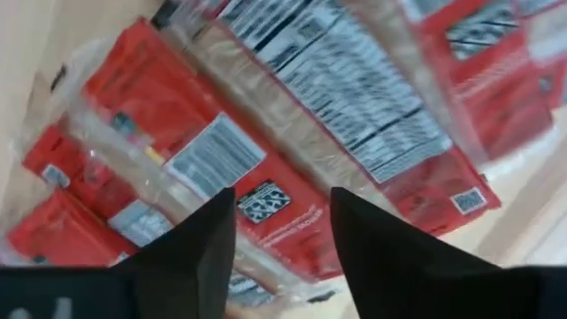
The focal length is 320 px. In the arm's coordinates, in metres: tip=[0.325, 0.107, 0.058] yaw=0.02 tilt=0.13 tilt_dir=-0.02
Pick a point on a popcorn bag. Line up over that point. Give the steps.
Popcorn bag: at (290, 55)
Spot straight below the gripper: (270, 158)
Error right in the image ≈ 0.007 m
Error up in the image ≈ 0.045 m
Image right, in the arm's axes = (cos(yaw), sin(yaw)) = (cos(0.02), sin(0.02)) = (1.000, 0.020)
Image up, in the arm's axes = (-sin(yaw), cos(yaw)) = (-0.020, 1.000)
Move = error right · image right + error up · image up = 0.007 · (1.000, 0.020) + 0.045 · (-0.020, 1.000) = (0.006, 0.045) m
Target = tip + move = (0.325, 0.107) + (0.006, 0.045) = (0.331, 0.152) m
Distance to move = √(0.006² + 0.045²) = 0.045 m
Lined up before the move (within 0.02 m)? 0.045 ≥ 0.02, so no
